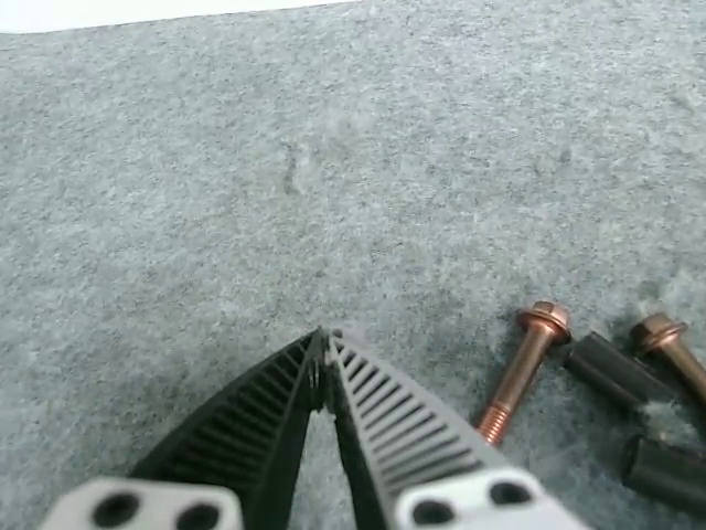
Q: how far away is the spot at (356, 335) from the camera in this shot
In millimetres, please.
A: 209 millimeters
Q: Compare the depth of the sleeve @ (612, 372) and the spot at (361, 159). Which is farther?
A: The spot at (361, 159)
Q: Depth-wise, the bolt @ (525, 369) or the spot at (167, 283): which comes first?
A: The bolt @ (525, 369)
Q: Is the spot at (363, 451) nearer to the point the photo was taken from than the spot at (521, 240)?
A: Yes
